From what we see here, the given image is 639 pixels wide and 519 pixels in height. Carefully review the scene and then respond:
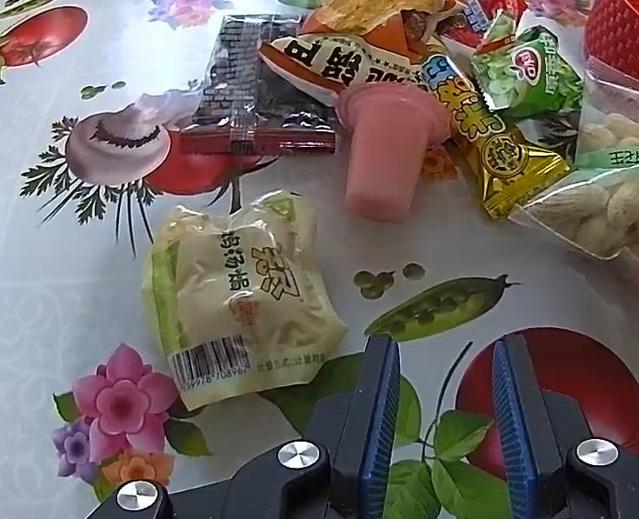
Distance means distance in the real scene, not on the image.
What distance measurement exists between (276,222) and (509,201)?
0.298ft

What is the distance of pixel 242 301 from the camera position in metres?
0.164

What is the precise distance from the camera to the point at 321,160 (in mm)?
225

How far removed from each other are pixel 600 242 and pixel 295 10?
0.743ft

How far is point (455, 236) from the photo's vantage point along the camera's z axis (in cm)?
20.2

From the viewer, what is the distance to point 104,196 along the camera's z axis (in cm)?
21.5

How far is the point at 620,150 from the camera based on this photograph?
7.08 inches

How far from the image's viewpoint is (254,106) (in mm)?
221

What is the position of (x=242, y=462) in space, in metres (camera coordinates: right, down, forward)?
(-0.026, 0.062, 0.156)

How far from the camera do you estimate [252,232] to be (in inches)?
6.98

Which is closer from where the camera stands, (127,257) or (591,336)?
(591,336)

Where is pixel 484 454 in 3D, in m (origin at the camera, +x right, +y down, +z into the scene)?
(0.049, 0.062, 0.154)

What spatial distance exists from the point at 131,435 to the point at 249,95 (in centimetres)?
14.4

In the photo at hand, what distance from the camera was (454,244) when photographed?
0.199m

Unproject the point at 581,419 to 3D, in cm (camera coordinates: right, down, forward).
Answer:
(4.4, 2.9, 8.3)

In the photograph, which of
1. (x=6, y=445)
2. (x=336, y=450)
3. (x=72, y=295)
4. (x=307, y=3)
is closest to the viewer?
(x=336, y=450)

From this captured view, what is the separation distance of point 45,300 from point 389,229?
5.45 inches

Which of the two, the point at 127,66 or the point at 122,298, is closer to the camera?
the point at 122,298

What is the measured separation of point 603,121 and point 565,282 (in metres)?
0.071

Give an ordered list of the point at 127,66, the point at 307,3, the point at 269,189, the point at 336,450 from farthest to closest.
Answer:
the point at 307,3, the point at 127,66, the point at 269,189, the point at 336,450

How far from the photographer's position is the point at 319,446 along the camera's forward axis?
3.25 inches

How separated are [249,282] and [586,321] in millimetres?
121

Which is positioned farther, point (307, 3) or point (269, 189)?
point (307, 3)
